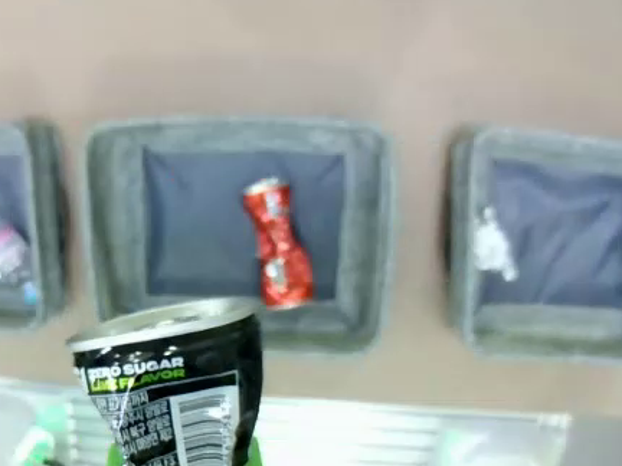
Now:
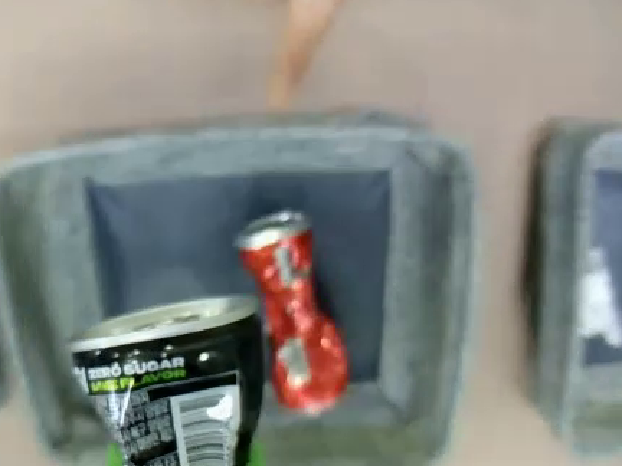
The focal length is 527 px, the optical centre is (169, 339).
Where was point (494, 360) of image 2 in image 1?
[422, 294]
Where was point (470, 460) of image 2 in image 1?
[408, 374]
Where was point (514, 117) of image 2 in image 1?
[436, 123]
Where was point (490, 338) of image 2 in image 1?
[418, 277]
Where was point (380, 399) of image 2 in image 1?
[336, 310]
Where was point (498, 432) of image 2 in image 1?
[429, 352]
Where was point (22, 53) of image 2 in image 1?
[106, 60]
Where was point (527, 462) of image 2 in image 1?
[455, 381]
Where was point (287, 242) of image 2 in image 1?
[273, 192]
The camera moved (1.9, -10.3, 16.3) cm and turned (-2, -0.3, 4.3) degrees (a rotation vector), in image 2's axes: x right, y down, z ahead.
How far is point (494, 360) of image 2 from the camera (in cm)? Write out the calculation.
In image 1: (422, 294)
Lens distortion: too large to triangulate
Depth by eye ≈ 35.1 cm
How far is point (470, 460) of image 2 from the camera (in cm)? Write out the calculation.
In image 1: (408, 374)
Lens distortion: too large to triangulate
Depth by eye ≈ 38.9 cm
